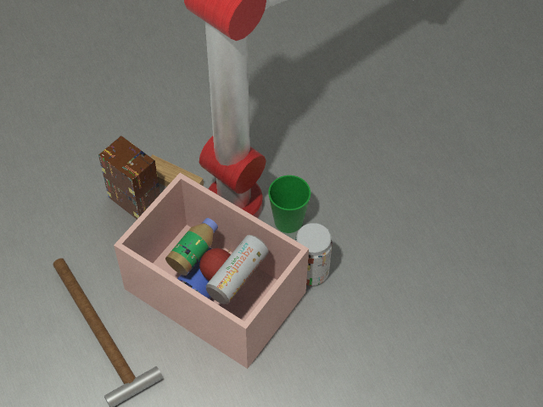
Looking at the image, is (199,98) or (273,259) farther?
(199,98)

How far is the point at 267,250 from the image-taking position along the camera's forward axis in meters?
1.860

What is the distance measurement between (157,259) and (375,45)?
0.753 meters

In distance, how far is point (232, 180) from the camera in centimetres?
191.6

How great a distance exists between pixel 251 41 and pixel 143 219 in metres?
0.656

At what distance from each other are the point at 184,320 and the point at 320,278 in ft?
0.918

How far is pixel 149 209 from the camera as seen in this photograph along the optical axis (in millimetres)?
1885

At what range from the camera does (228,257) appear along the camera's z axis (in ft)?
6.151

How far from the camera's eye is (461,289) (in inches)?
78.23

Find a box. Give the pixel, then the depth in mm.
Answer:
(129, 176), 1946 mm

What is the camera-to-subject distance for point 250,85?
227.5 cm

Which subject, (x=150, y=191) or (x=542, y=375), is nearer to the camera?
(x=542, y=375)

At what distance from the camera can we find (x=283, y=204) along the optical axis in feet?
6.794

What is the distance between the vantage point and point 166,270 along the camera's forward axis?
6.577 feet

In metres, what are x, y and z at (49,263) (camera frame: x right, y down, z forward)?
(-0.449, 0.121, 2.015)

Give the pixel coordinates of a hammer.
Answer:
(106, 342)

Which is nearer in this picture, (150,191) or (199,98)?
(150,191)

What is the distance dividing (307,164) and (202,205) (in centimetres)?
30.6

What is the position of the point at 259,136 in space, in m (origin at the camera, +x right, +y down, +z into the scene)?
(-0.027, -0.149, 2.195)
